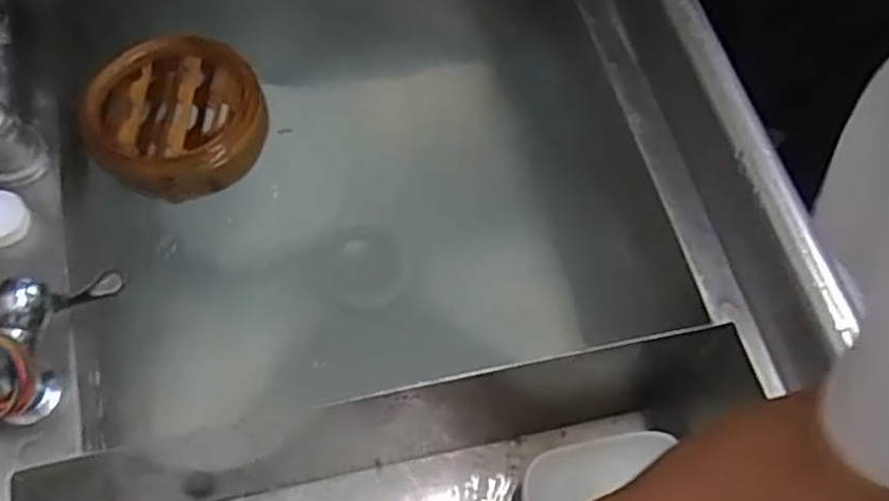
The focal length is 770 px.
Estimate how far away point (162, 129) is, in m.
0.634
